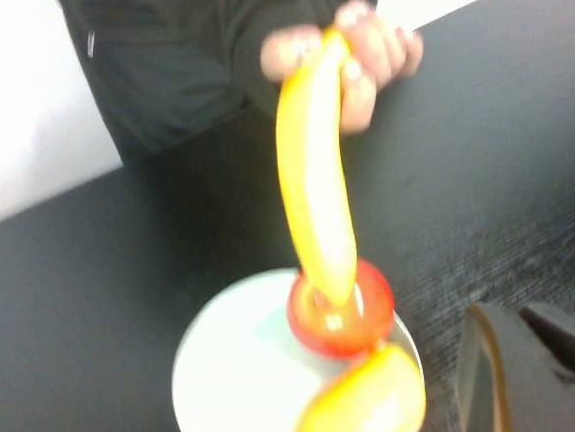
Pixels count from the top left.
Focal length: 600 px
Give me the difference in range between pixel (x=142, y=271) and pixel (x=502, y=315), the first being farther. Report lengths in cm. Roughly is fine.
42 centimetres
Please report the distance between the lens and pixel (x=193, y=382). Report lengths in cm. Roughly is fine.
44 centimetres
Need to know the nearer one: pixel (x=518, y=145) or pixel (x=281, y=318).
pixel (x=281, y=318)
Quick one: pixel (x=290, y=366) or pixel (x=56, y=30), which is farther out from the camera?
pixel (x=56, y=30)
